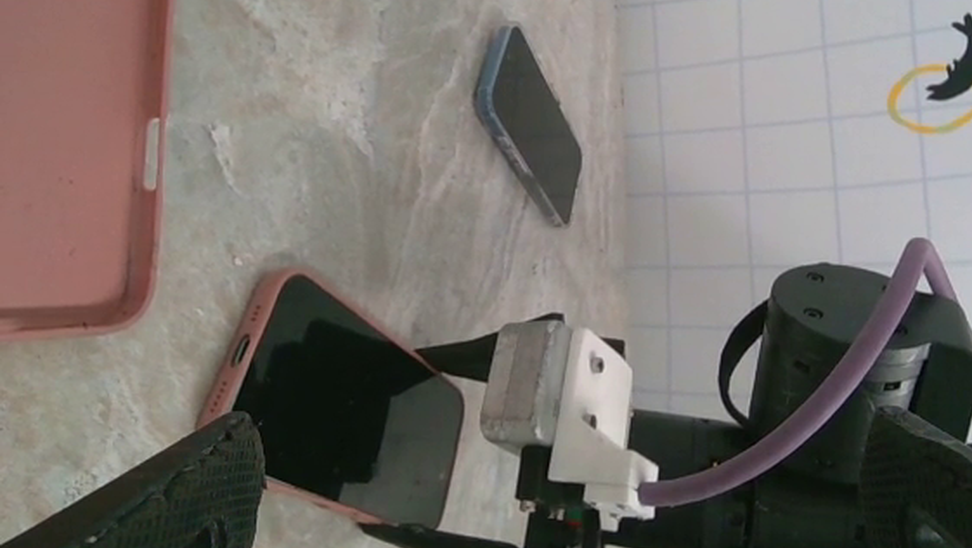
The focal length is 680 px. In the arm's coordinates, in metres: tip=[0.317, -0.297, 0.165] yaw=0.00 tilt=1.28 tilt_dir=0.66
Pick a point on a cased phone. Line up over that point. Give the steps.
Cased phone: at (338, 401)
Going straight down, the gripper lands: left of the picture
Error right in the picture ≈ 0.135 m
Error up in the picture ≈ -0.015 m
Picture right, in the arm's axes = (cos(yaw), sin(yaw)) = (cos(0.00), sin(0.00)) = (1.000, 0.000)
Picture up, in the arm's axes = (-sin(yaw), cos(yaw)) = (0.000, 1.000)
Move = error right × picture right + error up × picture up = 0.135 × (1.000, 0.000) + (-0.015) × (0.000, 1.000) = (0.135, -0.015) m
Target = tip + move = (0.317, -0.297) + (0.135, -0.015) = (0.452, -0.312) m
Length of the move = √(0.135² + (-0.015)²) = 0.136 m
Lined up already (within 0.02 m)? 0.136 ≥ 0.02, so no
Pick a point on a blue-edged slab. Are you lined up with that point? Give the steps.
Blue-edged slab: at (532, 123)
Going straight down, the gripper lands: left of the picture
Error right in the picture ≈ 0.311 m
Error up in the picture ≈ 0.143 m
Picture right, in the arm's axes = (cos(yaw), sin(yaw)) = (cos(0.00), sin(0.00)) = (1.000, 0.000)
Picture up, in the arm's axes = (-sin(yaw), cos(yaw)) = (0.000, 1.000)
Move = error right × picture right + error up × picture up = 0.311 × (1.000, 0.000) + 0.143 × (0.000, 1.000) = (0.311, 0.143) m
Target = tip + move = (0.317, -0.297) + (0.311, 0.143) = (0.628, -0.154) m
Length of the move = √(0.311² + 0.143²) = 0.342 m
Lined up (within 0.02 m)? 0.342 ≥ 0.02, so no
